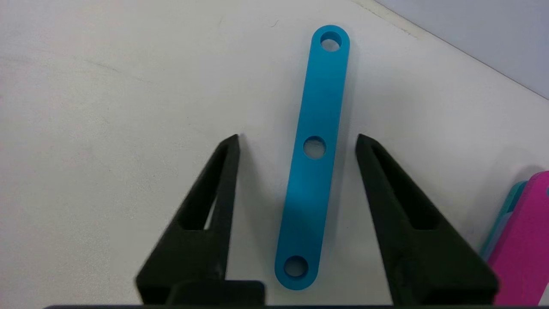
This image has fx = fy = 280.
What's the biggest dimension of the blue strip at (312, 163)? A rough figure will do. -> I'd put the blue strip at (312, 163) at 5 inches.
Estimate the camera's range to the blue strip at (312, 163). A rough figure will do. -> Looks like 5 inches.
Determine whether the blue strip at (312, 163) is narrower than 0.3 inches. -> no
